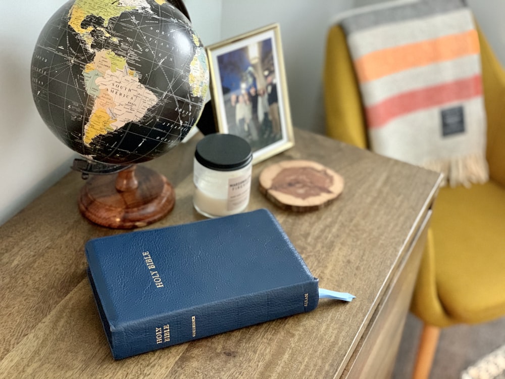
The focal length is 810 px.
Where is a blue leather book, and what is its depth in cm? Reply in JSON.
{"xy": [197, 280], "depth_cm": 82.3}
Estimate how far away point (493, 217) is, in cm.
133.2
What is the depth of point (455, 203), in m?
1.361
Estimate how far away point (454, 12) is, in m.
1.377
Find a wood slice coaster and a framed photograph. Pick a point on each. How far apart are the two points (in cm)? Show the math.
Wood slice coaster: pixel (300, 185), depth ≈ 103.1 cm
Framed photograph: pixel (252, 90), depth ≈ 107.1 cm
Offset across the image ≈ 13.9 cm
Depth offset = 107.1 - 103.1 = 4.0 cm
Distance = √(offset across the image² + depth offset²) = √(13.9² + 4.0²) = 14.5 cm
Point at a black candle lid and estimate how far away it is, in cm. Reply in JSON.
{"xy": [223, 152], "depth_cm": 93.8}
